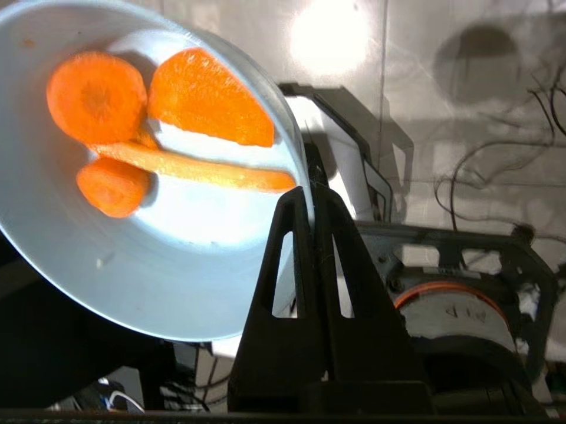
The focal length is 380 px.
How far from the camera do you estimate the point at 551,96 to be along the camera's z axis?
92.0 cm

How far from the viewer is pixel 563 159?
38.23 inches

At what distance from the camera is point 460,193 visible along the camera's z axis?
1.08 metres

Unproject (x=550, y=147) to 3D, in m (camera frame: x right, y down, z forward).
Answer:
(0.681, -0.165, 0.968)

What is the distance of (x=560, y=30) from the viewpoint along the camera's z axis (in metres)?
0.86

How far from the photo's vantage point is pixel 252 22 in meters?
1.03

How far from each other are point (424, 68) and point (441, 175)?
11.65 inches

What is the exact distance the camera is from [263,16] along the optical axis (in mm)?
1023

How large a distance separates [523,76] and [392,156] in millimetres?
360

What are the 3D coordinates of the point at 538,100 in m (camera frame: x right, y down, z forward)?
(0.626, -0.273, 0.932)

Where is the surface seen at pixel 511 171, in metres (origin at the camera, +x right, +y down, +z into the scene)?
(0.610, -0.110, 1.018)

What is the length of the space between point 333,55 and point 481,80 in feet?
1.24

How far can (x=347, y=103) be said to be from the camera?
3.435ft

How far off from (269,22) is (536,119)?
28.85 inches

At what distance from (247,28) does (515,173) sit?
82.6 cm

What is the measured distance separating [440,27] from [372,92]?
0.22 meters

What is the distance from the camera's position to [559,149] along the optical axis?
96.4 cm

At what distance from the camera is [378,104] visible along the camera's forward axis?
1030 mm
